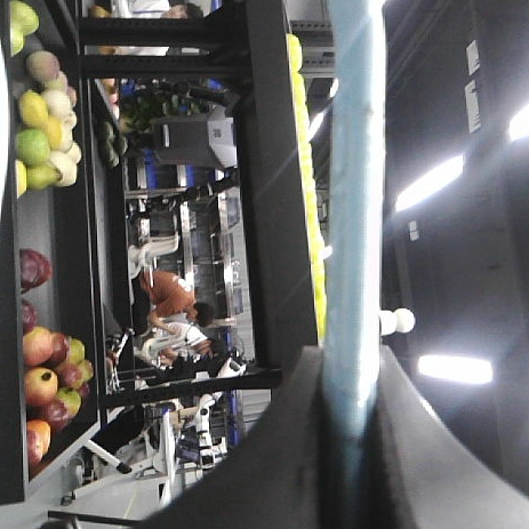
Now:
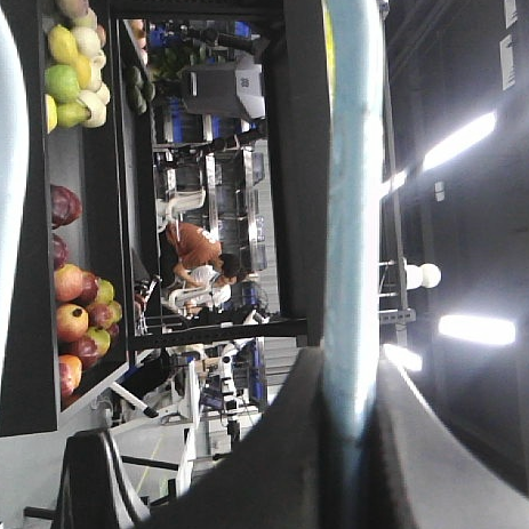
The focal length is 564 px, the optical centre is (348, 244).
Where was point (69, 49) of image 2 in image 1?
[39, 113]
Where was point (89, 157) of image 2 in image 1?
[60, 215]
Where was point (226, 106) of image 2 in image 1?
[199, 156]
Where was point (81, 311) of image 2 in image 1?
[50, 374]
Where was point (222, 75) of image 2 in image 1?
[194, 127]
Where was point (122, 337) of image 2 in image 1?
[93, 396]
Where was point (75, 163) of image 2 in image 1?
[46, 224]
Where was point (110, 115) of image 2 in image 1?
[81, 172]
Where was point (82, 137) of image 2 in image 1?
[53, 198]
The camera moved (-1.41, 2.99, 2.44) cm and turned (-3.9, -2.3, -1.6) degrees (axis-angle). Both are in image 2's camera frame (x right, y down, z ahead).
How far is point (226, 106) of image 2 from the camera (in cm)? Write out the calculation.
Match in image 1: (199, 156)
Lens distortion: small
Without the rotation = (199, 156) rotated by (3.9, 2.3, 1.6) degrees = (224, 113)
Shift in y = 113 − 106 = 7 px, too small to triangulate
Depth by eye ≈ 294.3 cm
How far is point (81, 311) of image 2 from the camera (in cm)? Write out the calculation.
Match in image 1: (50, 374)
Lens distortion: small
Without the rotation = (50, 374) rotated by (3.9, 2.3, 1.6) degrees = (79, 324)
Shift in y = 324 − 311 = 13 px
Pixels from centre = 324 − 244 = 80 px
Depth = (focal length × move down − pixels from centre × move ahead) ÷ shift = (564 × 2.99 − 80 × 2.44) ÷ 13 = (1686.36 − 195.2) ÷ 13 = 1491.16 ÷ 13 = 114.7 cm
